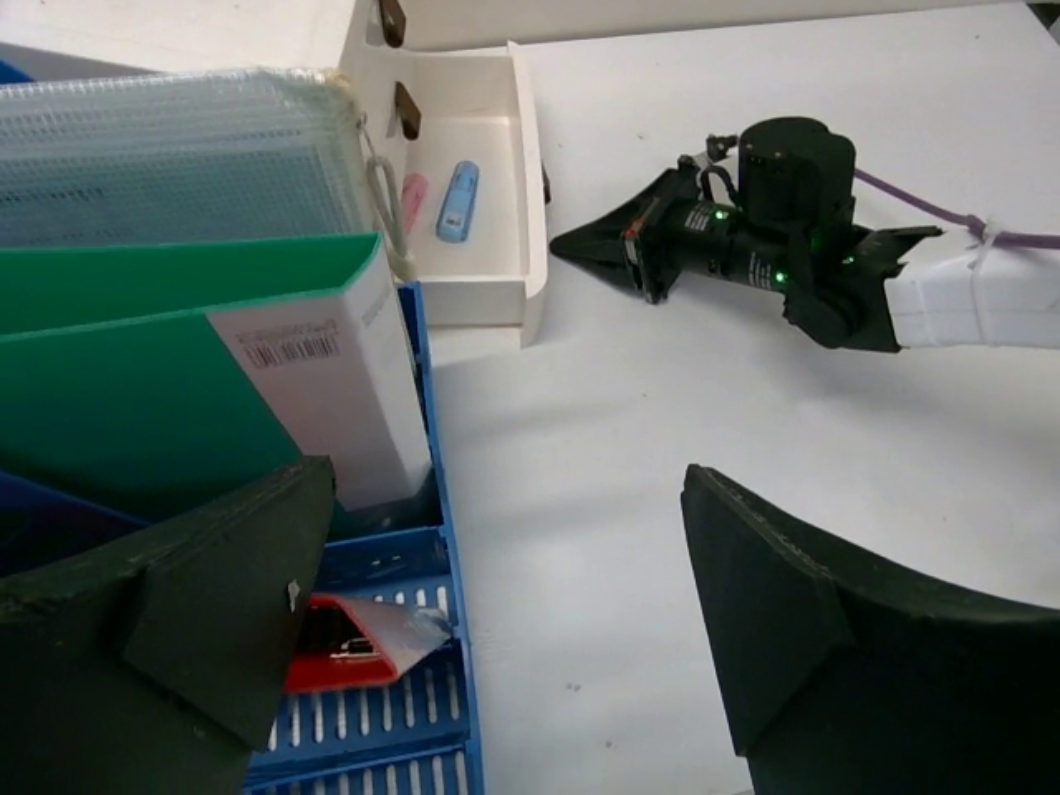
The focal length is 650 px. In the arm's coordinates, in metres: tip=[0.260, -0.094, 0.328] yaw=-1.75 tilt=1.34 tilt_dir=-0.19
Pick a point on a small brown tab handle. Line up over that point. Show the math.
Small brown tab handle: at (409, 116)
Spot straight below the gripper: (485, 636)
Gap right in the picture ≈ -0.070 m
Gap up in the picture ≈ 0.334 m
Picture right, in the arm's axes = (cos(yaw), sin(yaw)) = (cos(-1.75), sin(-1.75)) = (-0.178, -0.984)
Picture up, in the arm's axes = (-sin(yaw), cos(yaw)) = (0.984, -0.178)
Move = gap right * picture right + gap up * picture up = -0.070 * (-0.178, -0.984) + 0.334 * (0.984, -0.178) = (0.341, 0.009) m
Target = tip + move = (0.260, -0.094) + (0.341, 0.009) = (0.601, -0.085) m
Length of the move = sqrt(0.341^2 + 0.009^2) = 0.341 m
Lined up already (within 0.02 m)? 0.341 >= 0.02, so no
